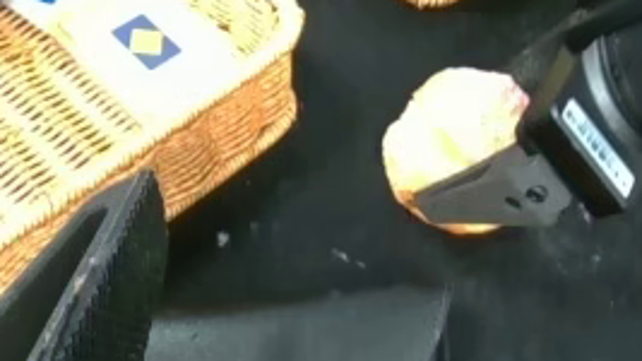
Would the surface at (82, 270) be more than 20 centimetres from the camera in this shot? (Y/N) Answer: N.
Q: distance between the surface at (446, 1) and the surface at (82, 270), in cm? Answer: 38.2 centimetres
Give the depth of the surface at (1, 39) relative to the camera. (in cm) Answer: I'd say 41.2 centimetres.
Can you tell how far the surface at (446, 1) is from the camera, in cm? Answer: 44.8 centimetres from the camera.
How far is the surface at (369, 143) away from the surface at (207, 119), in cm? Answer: Around 9.2 centimetres.
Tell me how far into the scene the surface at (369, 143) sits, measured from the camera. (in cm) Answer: Looks like 39.9 centimetres.
